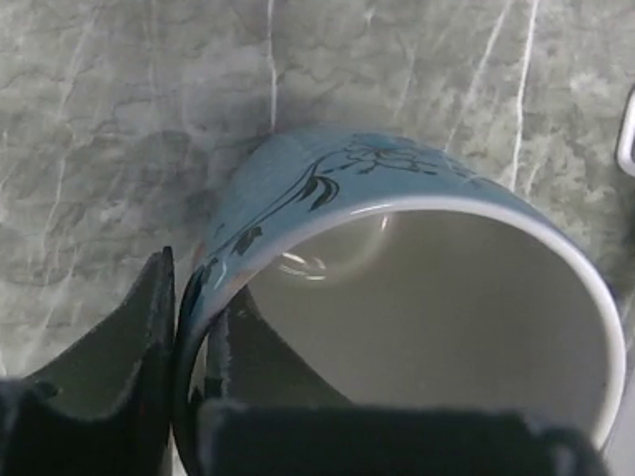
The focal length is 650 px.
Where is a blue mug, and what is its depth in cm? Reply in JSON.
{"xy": [409, 277], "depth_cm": 18.4}
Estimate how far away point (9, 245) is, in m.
0.20
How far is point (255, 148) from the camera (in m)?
0.21
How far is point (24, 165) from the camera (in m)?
0.19
